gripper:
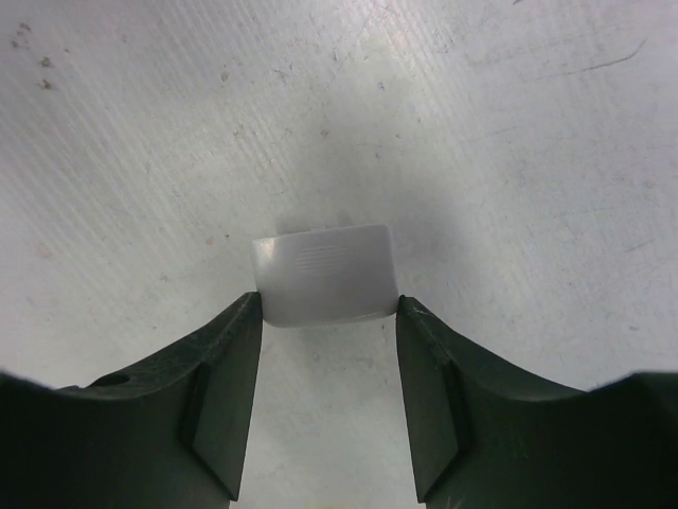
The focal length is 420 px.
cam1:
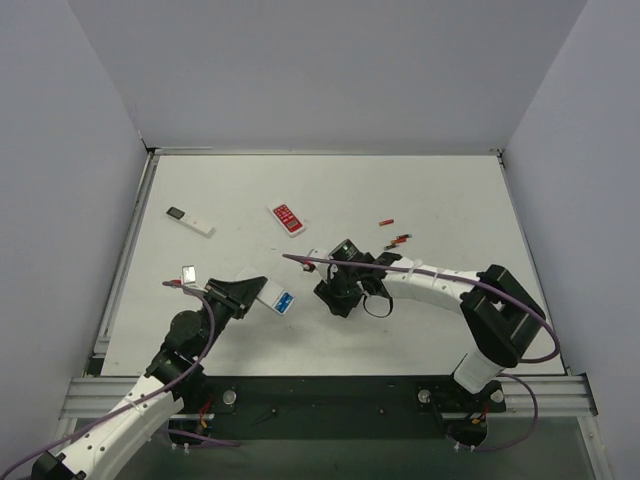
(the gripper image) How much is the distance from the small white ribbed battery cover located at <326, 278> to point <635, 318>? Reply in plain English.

approx 5.0 in

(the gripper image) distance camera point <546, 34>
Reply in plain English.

5.3 in or so.

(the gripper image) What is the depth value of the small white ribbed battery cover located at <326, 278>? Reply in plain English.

Somewhere near 5.7 in.

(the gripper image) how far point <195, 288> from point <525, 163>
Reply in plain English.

Somewhere around 5.4 in.

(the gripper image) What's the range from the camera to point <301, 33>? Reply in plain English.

The camera is 5.4 in from point <301, 33>.

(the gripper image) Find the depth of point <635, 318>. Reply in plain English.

Estimated at 6.6 in.

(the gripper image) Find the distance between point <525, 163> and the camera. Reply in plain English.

The camera is 5.9 in from point <525, 163>.

